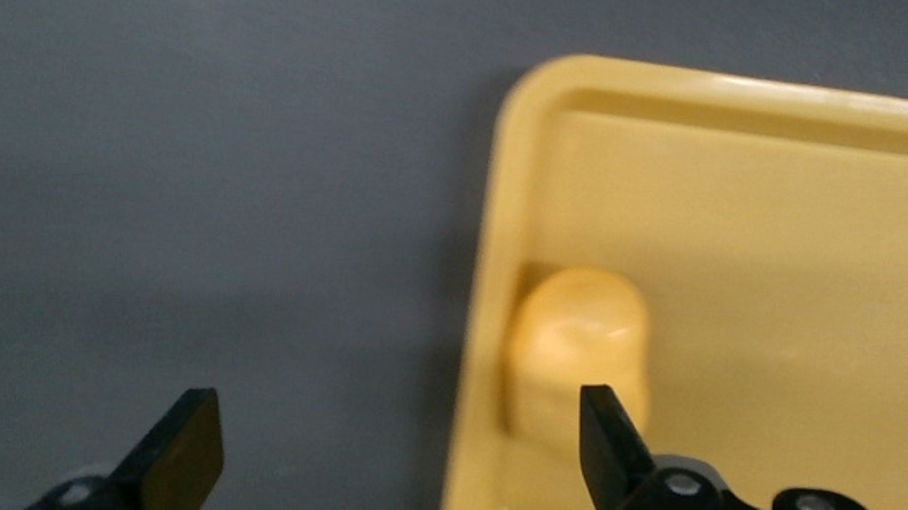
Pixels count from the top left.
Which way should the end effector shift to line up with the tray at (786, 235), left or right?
right
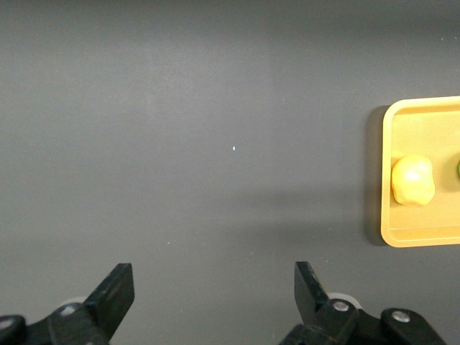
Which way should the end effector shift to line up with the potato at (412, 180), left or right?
right
